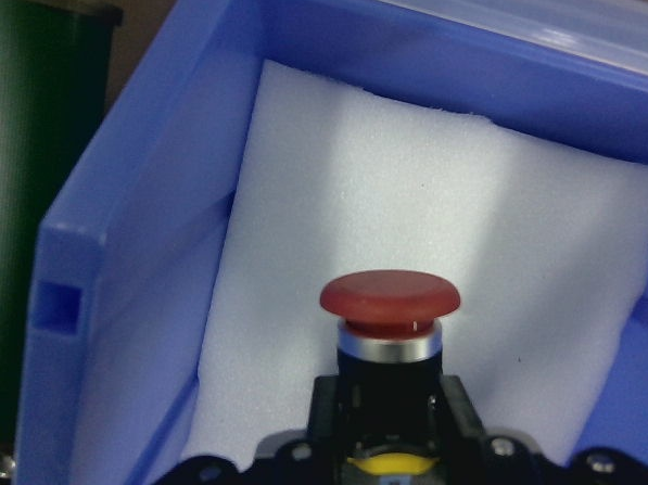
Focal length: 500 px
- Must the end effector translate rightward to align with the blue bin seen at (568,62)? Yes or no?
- yes
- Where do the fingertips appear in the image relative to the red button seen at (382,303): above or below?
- The fingertips appear below the red button seen at (382,303) in the image.
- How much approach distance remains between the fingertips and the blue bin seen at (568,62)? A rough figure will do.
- The blue bin seen at (568,62) is 1 centimetre ahead.
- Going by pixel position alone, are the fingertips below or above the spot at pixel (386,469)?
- The fingertips appear above the spot at pixel (386,469) in the picture.
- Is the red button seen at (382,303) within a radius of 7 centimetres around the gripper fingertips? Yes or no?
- yes
